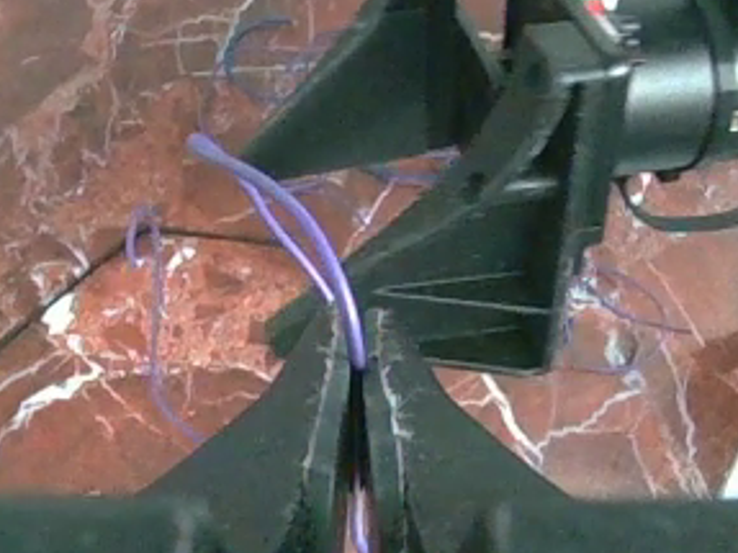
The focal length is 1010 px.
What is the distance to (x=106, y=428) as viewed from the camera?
1.540 feet

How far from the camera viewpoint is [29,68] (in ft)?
1.727

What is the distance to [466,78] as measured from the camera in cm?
33.5

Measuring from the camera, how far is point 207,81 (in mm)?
552

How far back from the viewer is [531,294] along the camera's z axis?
0.911 feet

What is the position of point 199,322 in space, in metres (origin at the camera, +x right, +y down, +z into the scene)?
(-0.084, 0.022, 0.500)

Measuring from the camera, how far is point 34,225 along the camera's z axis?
49.6cm

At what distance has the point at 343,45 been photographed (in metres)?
0.329

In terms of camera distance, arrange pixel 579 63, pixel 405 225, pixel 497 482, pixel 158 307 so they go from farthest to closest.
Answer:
pixel 158 307, pixel 405 225, pixel 579 63, pixel 497 482

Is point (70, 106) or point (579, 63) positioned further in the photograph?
point (70, 106)

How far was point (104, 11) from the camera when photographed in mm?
551

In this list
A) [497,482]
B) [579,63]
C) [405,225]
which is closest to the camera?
[497,482]

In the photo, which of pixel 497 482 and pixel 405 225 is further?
pixel 405 225

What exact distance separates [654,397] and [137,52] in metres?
0.340

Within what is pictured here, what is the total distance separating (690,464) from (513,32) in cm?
32.7

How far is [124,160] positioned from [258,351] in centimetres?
12.3

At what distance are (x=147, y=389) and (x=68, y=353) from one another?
0.135 feet

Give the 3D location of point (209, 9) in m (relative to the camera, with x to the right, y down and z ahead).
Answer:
(-0.092, -0.155, 0.570)

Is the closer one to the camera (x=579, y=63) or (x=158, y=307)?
(x=579, y=63)

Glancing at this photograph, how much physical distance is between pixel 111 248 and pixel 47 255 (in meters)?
0.031

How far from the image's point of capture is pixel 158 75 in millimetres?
545

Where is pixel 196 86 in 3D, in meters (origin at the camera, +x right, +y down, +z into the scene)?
(-0.095, -0.106, 0.549)

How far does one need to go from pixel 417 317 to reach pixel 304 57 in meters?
0.330
